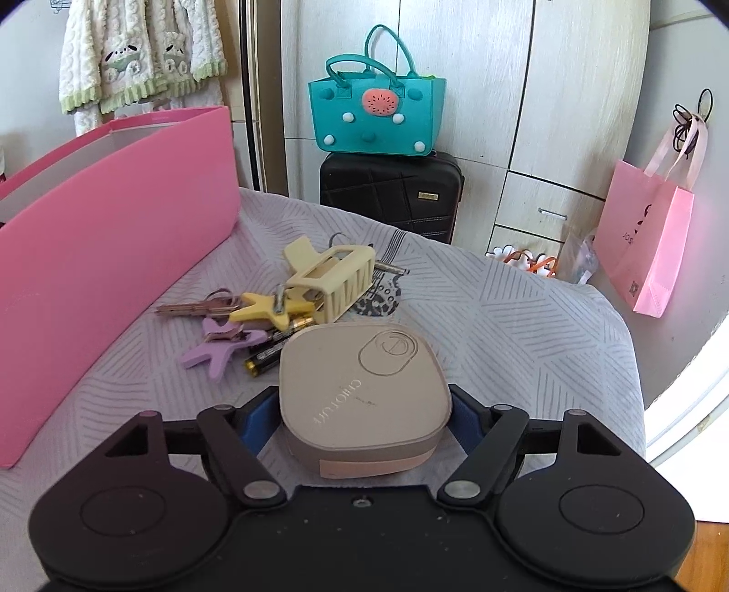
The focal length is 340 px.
Prompt: Suppose the image is mirrored across its vertical midline. Is the grey striped cover at 524,328 then right or left of centre?
Response: left

Prompt: Suppose the pink paper bag at 647,246 gets nudged to the right in the picture; would it end up more centred?
Response: no

